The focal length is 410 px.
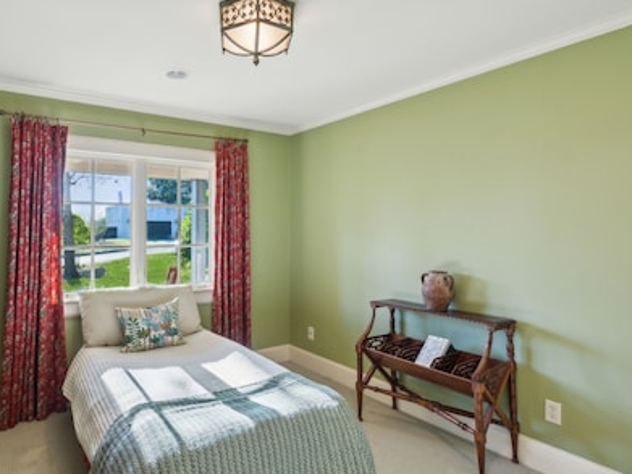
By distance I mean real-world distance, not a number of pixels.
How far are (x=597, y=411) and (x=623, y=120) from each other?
1.55 m

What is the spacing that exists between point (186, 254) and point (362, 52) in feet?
7.63

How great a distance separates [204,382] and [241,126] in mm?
2617

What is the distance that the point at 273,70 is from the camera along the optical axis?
2837 millimetres

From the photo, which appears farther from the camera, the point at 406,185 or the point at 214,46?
the point at 406,185

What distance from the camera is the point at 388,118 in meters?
3.57

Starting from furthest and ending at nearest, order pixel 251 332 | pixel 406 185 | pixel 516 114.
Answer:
1. pixel 251 332
2. pixel 406 185
3. pixel 516 114

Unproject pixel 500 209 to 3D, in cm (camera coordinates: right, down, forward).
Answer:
(114, -18, 291)

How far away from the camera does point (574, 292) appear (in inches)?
103

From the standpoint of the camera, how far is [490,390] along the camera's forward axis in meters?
2.60

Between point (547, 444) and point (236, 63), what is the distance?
2989 mm

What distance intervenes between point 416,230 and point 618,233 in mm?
1206

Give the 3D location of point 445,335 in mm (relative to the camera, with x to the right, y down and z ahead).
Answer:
(882, 702, 3149)

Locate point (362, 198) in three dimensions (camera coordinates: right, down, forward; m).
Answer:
(0.37, -0.34, 3.77)

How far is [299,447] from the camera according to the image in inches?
72.3

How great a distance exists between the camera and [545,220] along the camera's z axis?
2714 mm

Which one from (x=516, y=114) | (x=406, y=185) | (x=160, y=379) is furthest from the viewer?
(x=406, y=185)

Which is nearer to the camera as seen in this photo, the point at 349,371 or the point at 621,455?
the point at 621,455

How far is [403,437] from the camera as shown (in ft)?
9.80

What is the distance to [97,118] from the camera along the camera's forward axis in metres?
3.18

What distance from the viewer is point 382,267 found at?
360 centimetres

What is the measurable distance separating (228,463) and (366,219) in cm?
249
